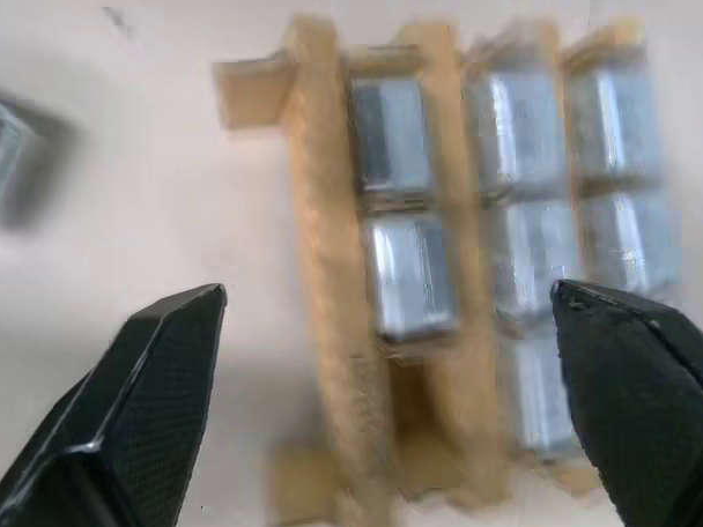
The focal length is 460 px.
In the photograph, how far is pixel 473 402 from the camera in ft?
0.451

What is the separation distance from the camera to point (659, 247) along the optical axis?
159mm

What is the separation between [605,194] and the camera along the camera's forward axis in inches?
6.21

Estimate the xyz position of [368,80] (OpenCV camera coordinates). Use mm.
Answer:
(5, -55, 138)

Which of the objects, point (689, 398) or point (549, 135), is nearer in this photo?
point (689, 398)

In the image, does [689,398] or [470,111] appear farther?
[470,111]

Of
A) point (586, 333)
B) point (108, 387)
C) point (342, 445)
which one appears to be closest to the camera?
point (108, 387)

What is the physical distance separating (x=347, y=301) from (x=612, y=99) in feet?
0.371

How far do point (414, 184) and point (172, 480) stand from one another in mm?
99

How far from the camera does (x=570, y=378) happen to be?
89 mm

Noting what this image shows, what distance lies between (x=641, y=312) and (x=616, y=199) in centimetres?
10.0

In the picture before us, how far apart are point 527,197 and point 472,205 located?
0.76 inches

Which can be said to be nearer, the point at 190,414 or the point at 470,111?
the point at 190,414

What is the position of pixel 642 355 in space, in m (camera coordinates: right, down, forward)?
(0.044, 0.014, 0.070)

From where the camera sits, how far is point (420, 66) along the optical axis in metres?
0.144

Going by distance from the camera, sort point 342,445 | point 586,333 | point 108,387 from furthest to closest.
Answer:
1. point 342,445
2. point 586,333
3. point 108,387

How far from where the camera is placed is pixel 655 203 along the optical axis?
16.0 centimetres

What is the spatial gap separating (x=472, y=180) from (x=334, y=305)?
0.059 meters

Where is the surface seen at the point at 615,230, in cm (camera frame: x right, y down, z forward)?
(9.0, -1.1, 15.7)

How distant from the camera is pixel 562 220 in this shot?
150 mm

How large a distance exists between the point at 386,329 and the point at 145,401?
0.077 m

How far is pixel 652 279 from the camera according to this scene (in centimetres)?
15.7

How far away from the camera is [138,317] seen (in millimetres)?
74
